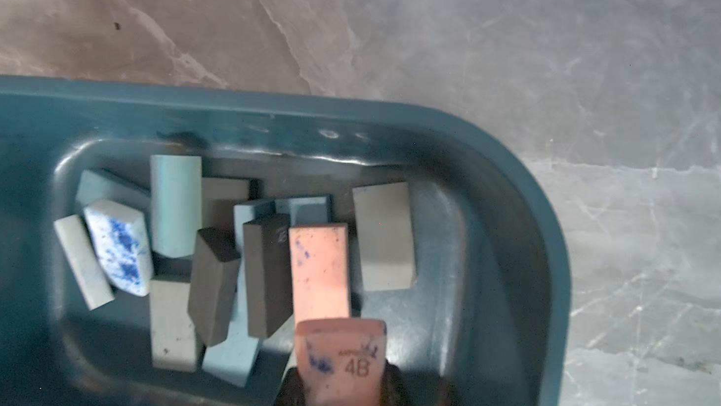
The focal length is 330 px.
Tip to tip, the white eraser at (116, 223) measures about 4.5 centimeters.
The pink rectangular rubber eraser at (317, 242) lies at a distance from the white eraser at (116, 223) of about 9.0 centimeters.
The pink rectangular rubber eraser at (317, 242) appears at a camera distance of 14.0 centimeters.
